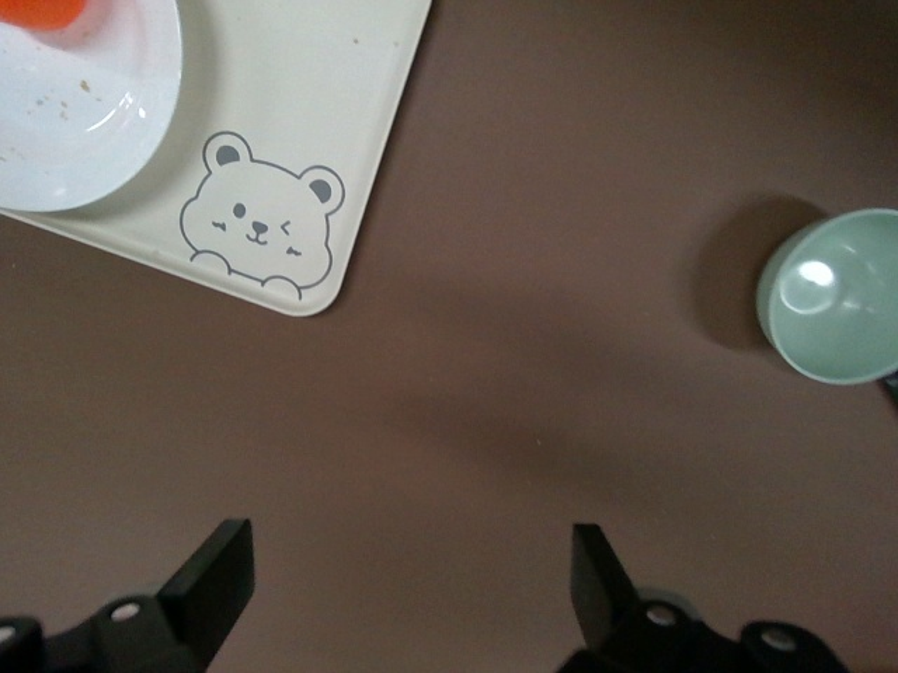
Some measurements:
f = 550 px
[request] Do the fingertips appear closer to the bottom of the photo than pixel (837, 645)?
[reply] no
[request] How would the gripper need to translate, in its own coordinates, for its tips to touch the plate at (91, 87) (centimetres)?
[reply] left by 24, up by 21, forward by 24
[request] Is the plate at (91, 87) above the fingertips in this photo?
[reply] yes
